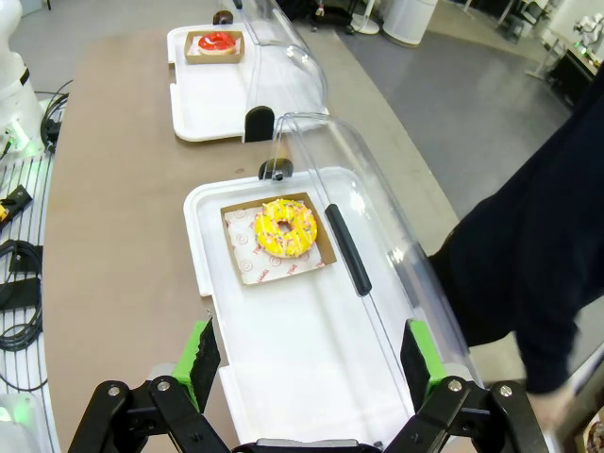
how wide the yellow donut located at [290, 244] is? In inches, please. 3.6 inches
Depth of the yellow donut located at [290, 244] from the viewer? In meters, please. 0.493 meters
